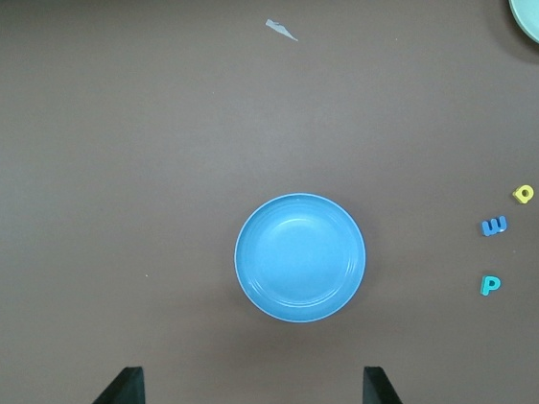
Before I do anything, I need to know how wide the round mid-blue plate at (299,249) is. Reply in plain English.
The estimated width of the round mid-blue plate at (299,249) is 19.5cm.
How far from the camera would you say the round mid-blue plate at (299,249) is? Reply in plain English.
The round mid-blue plate at (299,249) has a depth from the camera of 57.8cm.
